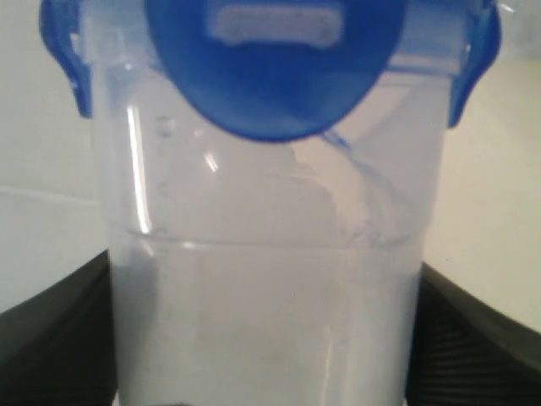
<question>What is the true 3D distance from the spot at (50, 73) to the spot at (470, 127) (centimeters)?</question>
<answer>I get 42.8 centimeters.</answer>
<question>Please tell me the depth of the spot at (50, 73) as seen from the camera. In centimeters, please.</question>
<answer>That's 45.9 centimeters.</answer>
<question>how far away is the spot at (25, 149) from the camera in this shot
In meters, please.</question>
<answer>Roughly 0.436 meters from the viewpoint.</answer>
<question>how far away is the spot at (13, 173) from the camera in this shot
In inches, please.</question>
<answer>The spot at (13, 173) sits about 16.9 inches away.</answer>
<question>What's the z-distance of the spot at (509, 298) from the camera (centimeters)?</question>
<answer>I'd estimate 33.5 centimeters.</answer>
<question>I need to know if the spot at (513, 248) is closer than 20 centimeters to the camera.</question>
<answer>No.</answer>
